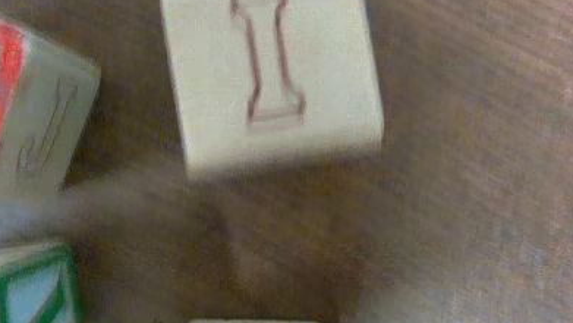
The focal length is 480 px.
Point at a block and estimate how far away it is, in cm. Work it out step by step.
Position in the image: (264, 16)
Opposite edges: (171, 77), (369, 45)
Apparent size = √((369 - 171)² + (77 - 45)²) = 201 px
Physical size ≈ 3.0 cm
Distance from the camera = focal length · physical size / apparent size = 480 · 3.0 / 201 = 7.2 cm
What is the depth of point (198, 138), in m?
0.07
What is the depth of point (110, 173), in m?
0.11
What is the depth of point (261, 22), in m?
0.07
